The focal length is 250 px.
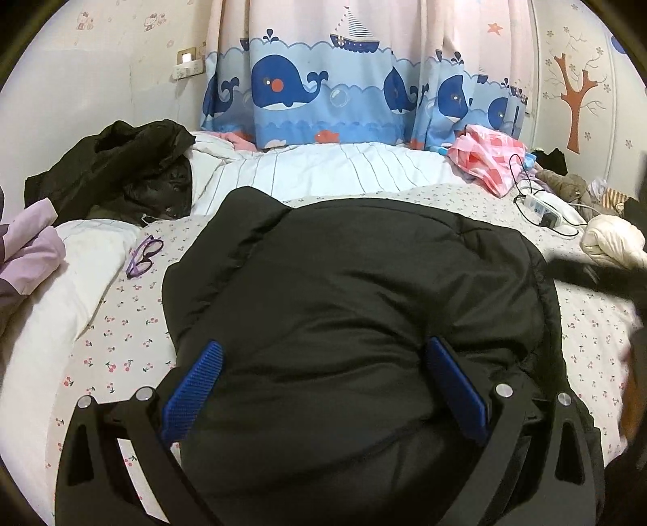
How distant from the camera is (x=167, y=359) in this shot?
231 mm

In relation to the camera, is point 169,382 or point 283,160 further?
point 283,160

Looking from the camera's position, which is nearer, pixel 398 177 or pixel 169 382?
pixel 169 382

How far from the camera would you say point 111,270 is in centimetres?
31.8

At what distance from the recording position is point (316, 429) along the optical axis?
8.7cm

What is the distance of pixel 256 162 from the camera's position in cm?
71.4

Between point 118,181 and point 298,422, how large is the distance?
0.63 meters

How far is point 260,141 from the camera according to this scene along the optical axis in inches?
32.75

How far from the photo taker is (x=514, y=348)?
0.11 metres

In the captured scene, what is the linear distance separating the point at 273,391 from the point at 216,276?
77 millimetres

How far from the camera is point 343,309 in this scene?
0.12 meters

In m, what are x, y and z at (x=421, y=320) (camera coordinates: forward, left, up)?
(0.124, -0.052, -0.027)

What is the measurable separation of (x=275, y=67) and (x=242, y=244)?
0.92 m

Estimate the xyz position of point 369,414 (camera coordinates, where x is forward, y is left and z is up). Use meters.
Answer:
(0.091, -0.019, -0.060)

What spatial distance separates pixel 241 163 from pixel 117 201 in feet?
1.33

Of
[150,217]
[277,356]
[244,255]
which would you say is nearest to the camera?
[277,356]

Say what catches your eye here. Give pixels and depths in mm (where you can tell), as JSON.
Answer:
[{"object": "black puffer jacket", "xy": [356, 307], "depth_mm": 122}, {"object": "cream garment", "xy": [614, 242]}, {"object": "bed", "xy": [364, 170], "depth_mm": 692}]

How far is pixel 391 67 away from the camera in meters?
0.76
